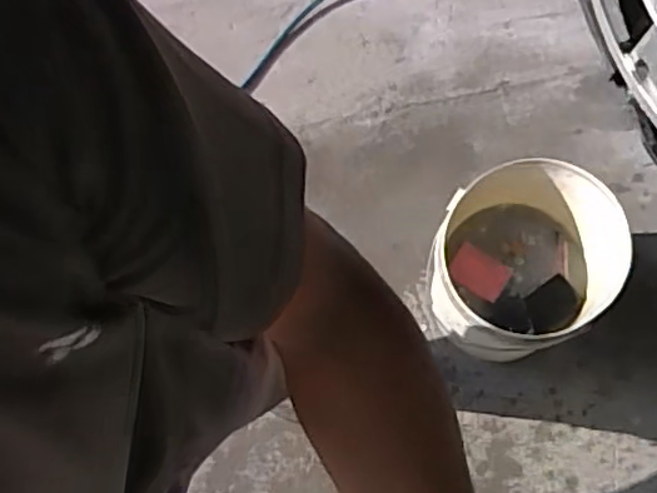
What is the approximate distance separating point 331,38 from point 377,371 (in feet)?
4.066

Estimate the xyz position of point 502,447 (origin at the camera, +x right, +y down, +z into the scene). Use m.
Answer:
(0.329, 0.380, 1.361)

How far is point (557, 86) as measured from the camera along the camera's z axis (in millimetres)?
1529

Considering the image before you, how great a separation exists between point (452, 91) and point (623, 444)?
781mm

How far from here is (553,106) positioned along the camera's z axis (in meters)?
1.516

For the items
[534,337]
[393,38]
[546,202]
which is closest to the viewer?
[534,337]

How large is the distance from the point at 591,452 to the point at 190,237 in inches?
49.63

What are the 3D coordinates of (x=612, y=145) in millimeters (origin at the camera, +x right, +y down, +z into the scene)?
(593, -210, 1491)

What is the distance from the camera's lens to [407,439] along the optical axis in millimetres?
413

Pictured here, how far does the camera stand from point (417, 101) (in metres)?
1.515

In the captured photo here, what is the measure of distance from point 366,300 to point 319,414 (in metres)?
0.072

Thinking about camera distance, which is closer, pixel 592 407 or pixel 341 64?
pixel 592 407

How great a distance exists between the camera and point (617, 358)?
1381mm

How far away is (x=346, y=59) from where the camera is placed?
152.7 centimetres

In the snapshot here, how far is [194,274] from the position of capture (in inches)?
11.76

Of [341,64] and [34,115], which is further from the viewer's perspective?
[341,64]

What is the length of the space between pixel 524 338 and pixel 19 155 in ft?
3.133

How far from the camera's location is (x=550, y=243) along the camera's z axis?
127.1 centimetres

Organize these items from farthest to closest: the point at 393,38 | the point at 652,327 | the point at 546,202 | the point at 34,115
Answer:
the point at 393,38 → the point at 652,327 → the point at 546,202 → the point at 34,115

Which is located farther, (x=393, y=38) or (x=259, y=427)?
(x=393, y=38)

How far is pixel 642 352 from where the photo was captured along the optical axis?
1385 mm

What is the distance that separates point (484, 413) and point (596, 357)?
0.798 feet

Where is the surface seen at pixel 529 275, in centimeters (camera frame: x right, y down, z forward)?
(35.5, 5.2, 126.6)
